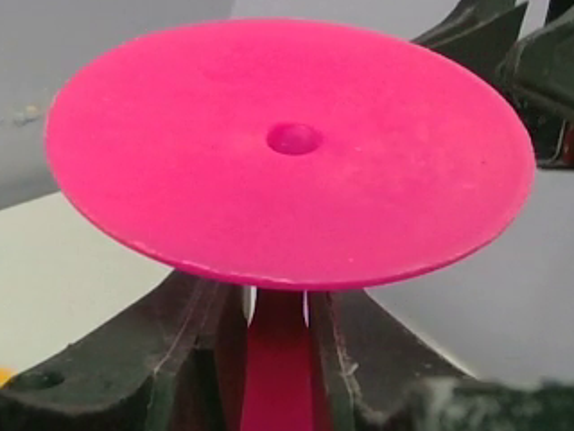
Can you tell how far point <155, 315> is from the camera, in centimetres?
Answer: 9.7 cm
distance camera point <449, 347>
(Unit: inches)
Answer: 37.9 in
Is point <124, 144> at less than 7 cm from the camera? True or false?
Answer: False
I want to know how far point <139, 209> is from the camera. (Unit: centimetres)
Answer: 9.5 cm
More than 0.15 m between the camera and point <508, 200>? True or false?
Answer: False
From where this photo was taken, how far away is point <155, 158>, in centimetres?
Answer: 10.3 cm
